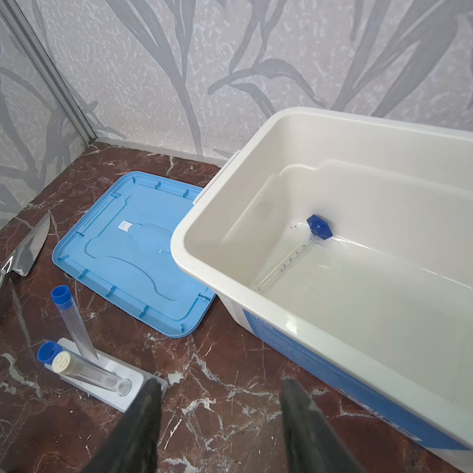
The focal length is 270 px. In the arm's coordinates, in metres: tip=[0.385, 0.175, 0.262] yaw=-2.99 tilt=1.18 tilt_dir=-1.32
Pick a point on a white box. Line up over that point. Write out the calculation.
White box: pixel (259, 143)
Spot straight below the gripper: (268, 447)
Error right in the picture ≈ 0.035 m, ignoring height (the point only appears left of the landing spot because of the viewpoint)
Error up in the picture ≈ 0.249 m
Picture right, in the arm's axes = (cos(yaw), sin(yaw)) = (cos(-2.99), sin(-2.99)) = (-0.989, -0.151)
Picture up, in the arm's axes = (-sin(yaw), cos(yaw)) = (0.151, -0.989)
Move = error right × picture right + error up × picture up = 0.035 × (-0.989, -0.151) + 0.249 × (0.151, -0.989) = (0.003, -0.252) m
Target = tip + move = (0.385, 0.175) + (0.003, -0.252) = (0.388, -0.077) m
Length of the move = √(0.003² + (-0.252)²) = 0.252 m
Lined up before the move (within 0.02 m)? 0.252 ≥ 0.02, so no
